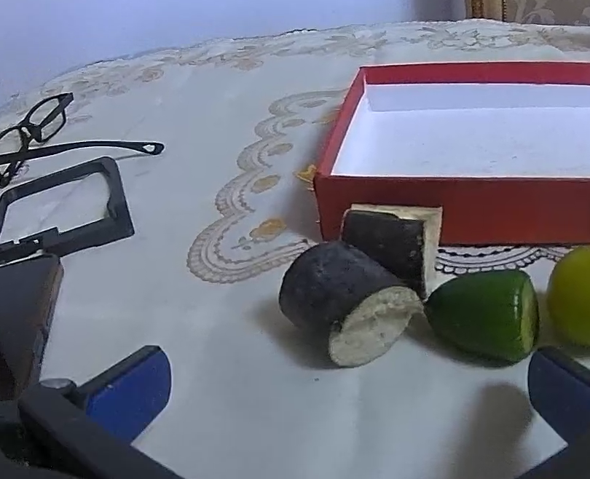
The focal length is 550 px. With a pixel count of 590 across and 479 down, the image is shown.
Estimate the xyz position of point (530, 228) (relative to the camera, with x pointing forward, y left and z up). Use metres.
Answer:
(0.215, -0.099, 0.004)

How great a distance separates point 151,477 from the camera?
0.069 metres

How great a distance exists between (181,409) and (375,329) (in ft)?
0.230

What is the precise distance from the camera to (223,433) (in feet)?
0.531

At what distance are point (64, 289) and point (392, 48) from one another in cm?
43.8

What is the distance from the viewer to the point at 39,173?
39.2 centimetres

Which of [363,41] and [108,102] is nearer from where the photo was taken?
[108,102]

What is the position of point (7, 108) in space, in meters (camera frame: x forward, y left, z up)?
(0.627, 0.381, 0.166)

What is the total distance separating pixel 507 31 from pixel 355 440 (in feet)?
2.017

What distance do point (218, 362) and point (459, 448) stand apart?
0.089 meters

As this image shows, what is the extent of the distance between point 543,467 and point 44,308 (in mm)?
215

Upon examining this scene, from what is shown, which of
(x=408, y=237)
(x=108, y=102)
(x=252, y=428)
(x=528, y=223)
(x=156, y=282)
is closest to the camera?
(x=252, y=428)

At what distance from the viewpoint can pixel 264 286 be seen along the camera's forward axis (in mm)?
227

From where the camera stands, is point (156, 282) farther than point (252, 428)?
Yes

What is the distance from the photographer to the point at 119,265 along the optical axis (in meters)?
0.261

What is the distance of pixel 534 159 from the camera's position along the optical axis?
29.0 centimetres

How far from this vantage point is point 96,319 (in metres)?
0.223

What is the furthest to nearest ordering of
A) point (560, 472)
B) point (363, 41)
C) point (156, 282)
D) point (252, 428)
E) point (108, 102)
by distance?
point (363, 41) → point (108, 102) → point (156, 282) → point (252, 428) → point (560, 472)

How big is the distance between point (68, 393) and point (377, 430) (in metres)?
0.094

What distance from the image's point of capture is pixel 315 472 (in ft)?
0.475

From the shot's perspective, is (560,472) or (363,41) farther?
(363,41)

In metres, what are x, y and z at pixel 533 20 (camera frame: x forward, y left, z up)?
(0.885, -0.440, 0.410)

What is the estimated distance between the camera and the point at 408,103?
379 millimetres
